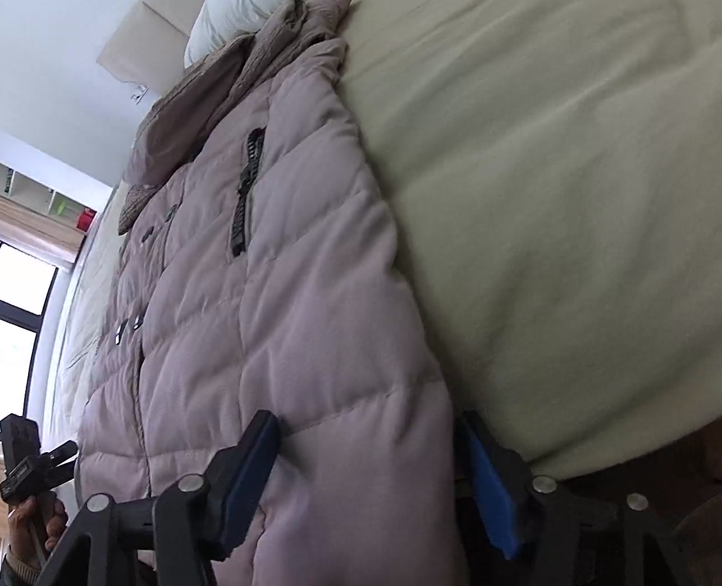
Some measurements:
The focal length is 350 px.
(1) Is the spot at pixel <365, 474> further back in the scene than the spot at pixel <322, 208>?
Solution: No
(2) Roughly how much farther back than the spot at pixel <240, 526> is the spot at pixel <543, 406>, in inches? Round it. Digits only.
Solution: 1
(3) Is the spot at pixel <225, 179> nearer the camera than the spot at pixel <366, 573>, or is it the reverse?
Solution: spot at pixel <366, 573>
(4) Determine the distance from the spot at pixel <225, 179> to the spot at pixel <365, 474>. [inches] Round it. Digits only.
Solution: 9
